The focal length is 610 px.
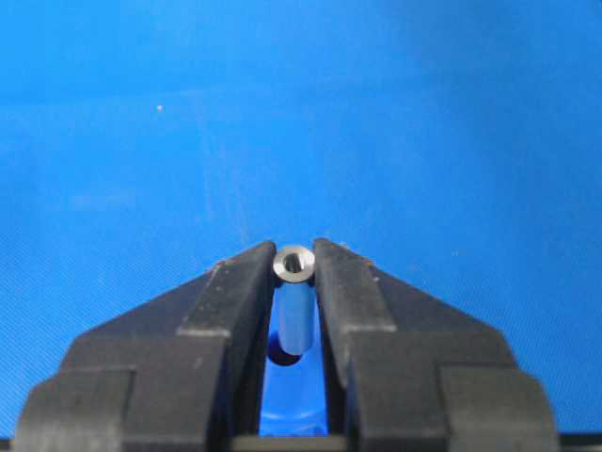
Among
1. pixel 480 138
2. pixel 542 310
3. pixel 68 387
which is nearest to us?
pixel 68 387

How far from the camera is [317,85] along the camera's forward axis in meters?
0.333

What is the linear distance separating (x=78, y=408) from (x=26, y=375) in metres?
0.186

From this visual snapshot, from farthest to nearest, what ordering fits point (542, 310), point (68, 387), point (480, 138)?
point (480, 138), point (542, 310), point (68, 387)

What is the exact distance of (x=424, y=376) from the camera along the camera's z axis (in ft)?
0.254

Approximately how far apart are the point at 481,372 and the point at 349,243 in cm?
20.3

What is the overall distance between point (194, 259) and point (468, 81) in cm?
18.6

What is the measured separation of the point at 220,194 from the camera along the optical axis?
28.9cm

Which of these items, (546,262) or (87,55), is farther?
(87,55)

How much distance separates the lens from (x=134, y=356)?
0.265 feet

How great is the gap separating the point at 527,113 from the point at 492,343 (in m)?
0.278

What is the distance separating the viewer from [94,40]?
1.120 ft

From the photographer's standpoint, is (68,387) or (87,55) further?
(87,55)

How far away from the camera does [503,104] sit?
33.4cm

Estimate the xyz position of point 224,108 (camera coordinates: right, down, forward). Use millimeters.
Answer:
(-38, -66, 319)

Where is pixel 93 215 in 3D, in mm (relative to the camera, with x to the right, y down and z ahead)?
(-93, -9, 278)

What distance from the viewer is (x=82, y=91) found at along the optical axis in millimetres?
319

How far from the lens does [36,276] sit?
0.851ft

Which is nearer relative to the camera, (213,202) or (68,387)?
(68,387)

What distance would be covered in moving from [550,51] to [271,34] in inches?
6.49

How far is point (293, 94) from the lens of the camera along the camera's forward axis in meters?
0.328

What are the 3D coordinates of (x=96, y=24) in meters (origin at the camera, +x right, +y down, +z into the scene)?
(-0.114, -0.120, 0.348)

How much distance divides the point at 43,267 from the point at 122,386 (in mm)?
207
